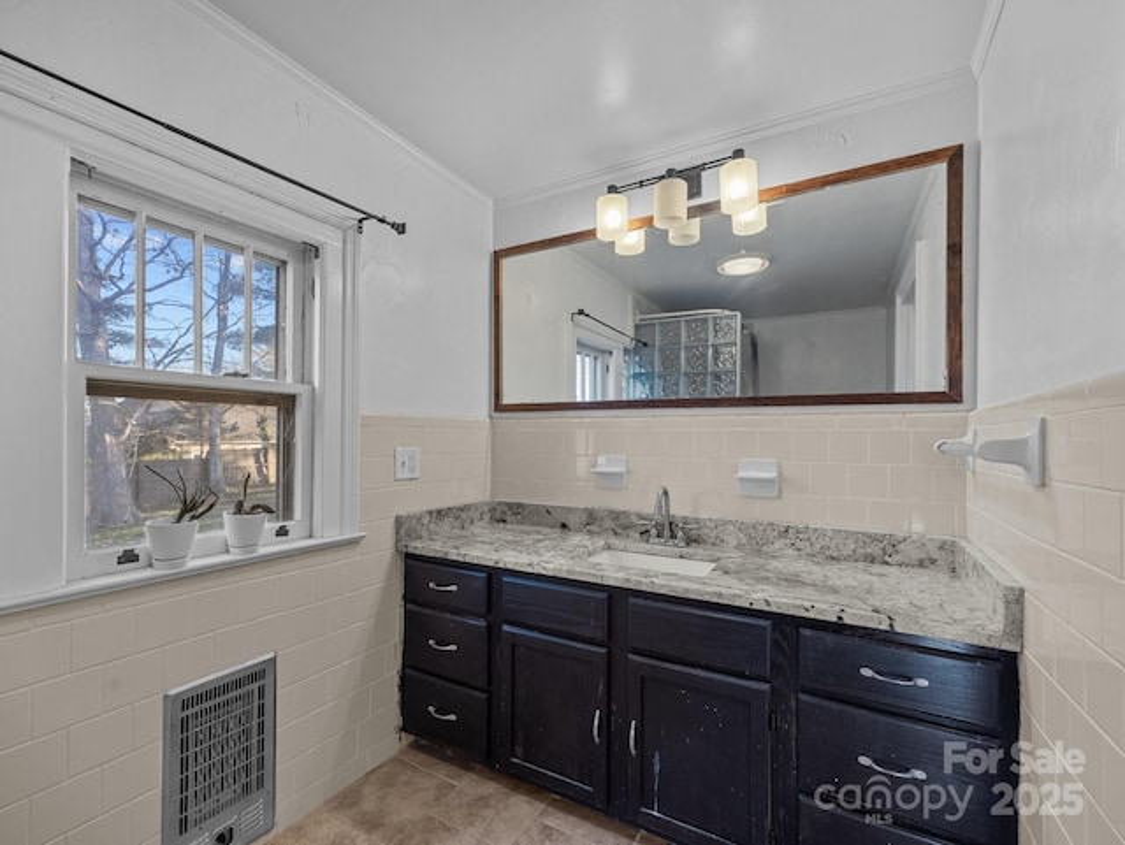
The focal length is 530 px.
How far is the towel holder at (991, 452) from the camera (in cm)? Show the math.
Edges: (933, 448), (1045, 449)
Real size: about 23.0 cm
Apparent size = sqrt((1045 - 933)^2 + (449 - 448)^2) = 112 px
Depth = focal length * real size / apparent size = 530 * 23.0 / 112 = 108.8 cm
